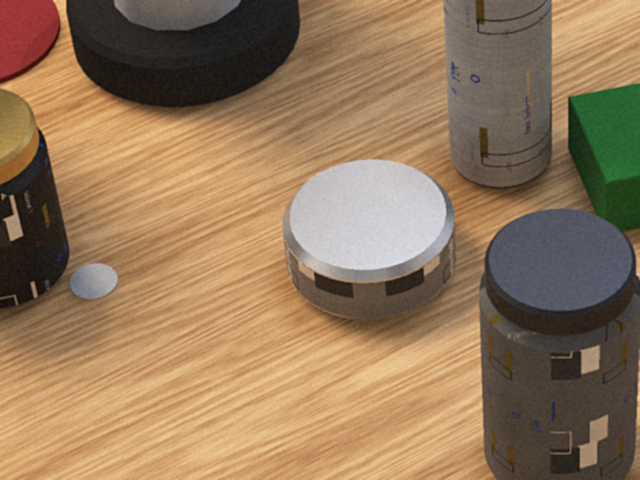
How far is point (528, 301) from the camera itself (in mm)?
902

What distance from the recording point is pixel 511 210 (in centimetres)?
112.3

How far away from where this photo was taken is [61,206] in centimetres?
114.9

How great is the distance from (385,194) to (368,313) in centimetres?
6.2

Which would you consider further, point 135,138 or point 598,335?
point 135,138

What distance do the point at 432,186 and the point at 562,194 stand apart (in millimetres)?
79

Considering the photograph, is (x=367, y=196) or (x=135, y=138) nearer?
(x=367, y=196)

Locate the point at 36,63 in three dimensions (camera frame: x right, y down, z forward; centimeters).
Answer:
(-15.9, -9.9, 123.0)

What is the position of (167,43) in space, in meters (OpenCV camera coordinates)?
(-0.082, -0.106, 1.182)

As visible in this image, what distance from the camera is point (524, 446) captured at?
959mm

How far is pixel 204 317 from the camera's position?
1086mm

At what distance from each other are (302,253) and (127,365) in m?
0.101

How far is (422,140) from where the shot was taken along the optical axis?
1165 millimetres

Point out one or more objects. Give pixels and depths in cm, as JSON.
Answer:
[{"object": "jar", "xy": [559, 348], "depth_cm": 90.8}, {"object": "can", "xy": [369, 239], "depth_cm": 106.6}]

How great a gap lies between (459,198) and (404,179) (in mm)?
49

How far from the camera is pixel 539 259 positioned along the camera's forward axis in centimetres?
91.8

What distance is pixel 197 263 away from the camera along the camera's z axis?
1.113m

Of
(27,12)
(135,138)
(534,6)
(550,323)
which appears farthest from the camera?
(27,12)
